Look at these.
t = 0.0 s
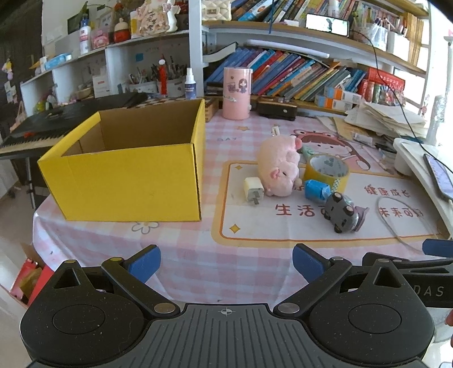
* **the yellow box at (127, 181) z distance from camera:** 10 in
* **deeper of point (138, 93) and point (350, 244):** Point (138, 93)
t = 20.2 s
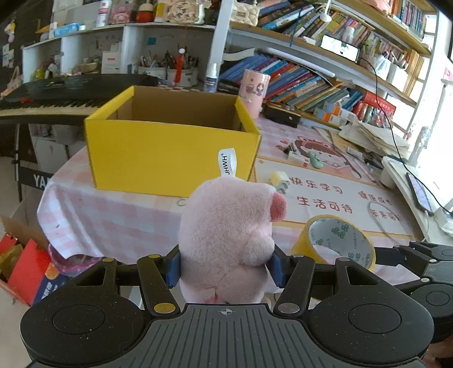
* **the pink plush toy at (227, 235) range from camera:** 5 in
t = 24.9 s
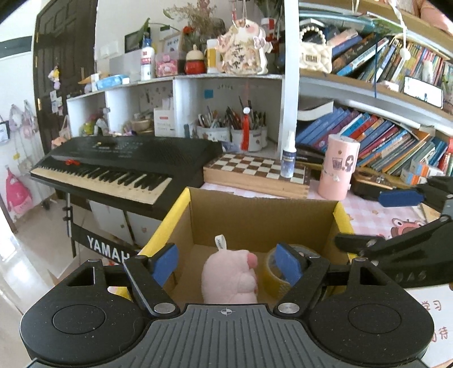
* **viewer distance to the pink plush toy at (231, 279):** 9 in
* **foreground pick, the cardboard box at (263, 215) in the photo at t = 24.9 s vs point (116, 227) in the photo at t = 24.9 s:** The cardboard box at (263, 215) in the photo at t = 24.9 s
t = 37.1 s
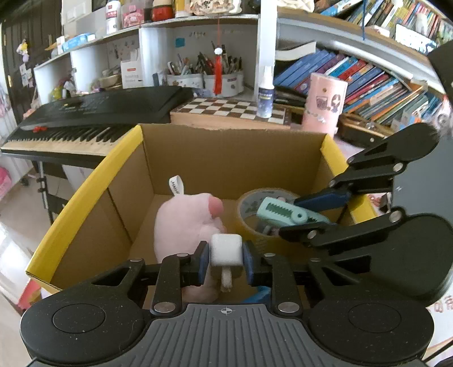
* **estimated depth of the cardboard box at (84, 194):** 6 in
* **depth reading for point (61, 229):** 5 in
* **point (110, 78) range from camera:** 28 in
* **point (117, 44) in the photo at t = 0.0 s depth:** 24 in
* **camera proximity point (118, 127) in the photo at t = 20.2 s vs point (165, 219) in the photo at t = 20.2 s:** Point (118, 127) in the photo at t = 20.2 s
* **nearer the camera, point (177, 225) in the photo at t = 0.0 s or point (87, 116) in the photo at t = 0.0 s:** Point (177, 225) in the photo at t = 0.0 s
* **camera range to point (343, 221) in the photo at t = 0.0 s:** 10 in
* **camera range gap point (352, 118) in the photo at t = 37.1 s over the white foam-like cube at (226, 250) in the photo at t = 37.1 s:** 13 in
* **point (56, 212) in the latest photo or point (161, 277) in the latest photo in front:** Point (161, 277) in the latest photo
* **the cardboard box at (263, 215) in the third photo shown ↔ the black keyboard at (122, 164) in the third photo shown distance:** 21 in
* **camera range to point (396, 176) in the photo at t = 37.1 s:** 4 in
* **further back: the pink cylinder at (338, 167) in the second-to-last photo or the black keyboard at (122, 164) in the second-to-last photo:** The black keyboard
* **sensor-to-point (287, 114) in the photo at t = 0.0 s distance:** 25 in
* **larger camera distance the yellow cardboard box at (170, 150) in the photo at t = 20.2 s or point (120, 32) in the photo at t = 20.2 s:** Point (120, 32) in the photo at t = 20.2 s
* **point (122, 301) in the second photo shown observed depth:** 2 in
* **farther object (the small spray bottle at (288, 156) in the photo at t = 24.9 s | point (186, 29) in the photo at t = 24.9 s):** Point (186, 29) in the photo at t = 24.9 s
